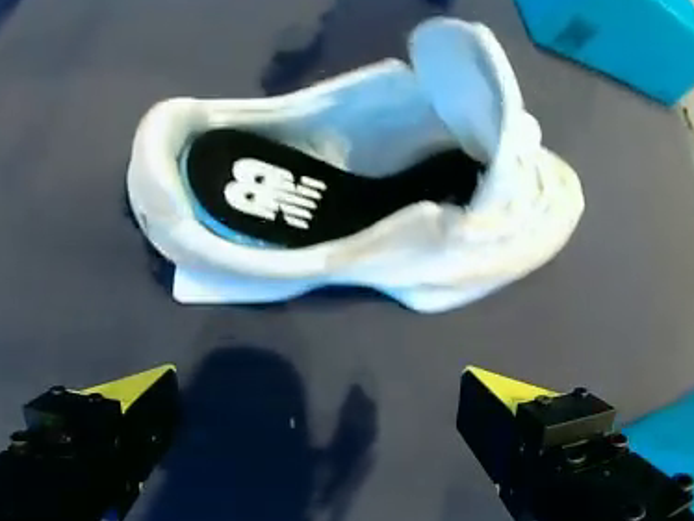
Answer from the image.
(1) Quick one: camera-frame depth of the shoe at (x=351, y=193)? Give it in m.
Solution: 0.206 m.
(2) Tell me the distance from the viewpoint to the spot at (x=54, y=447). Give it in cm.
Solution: 5.3 cm.
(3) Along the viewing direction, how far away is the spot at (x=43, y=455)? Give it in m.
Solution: 0.050 m.
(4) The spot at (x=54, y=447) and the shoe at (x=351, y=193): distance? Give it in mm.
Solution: 179 mm.
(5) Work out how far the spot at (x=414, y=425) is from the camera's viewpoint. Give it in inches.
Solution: 9.4 in.
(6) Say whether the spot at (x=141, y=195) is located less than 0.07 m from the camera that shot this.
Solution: Nope.
